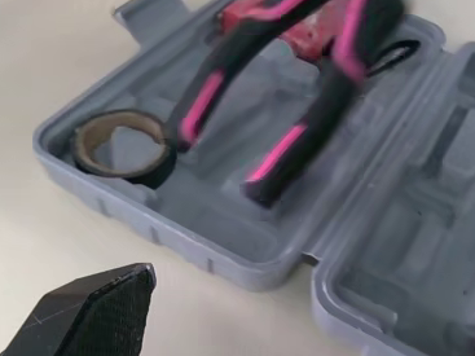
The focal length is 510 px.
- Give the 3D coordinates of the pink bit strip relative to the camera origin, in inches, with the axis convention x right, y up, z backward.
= [0.1, 1.4, -7.1]
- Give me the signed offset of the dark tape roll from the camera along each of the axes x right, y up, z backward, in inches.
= [-3.2, 1.8, -8.7]
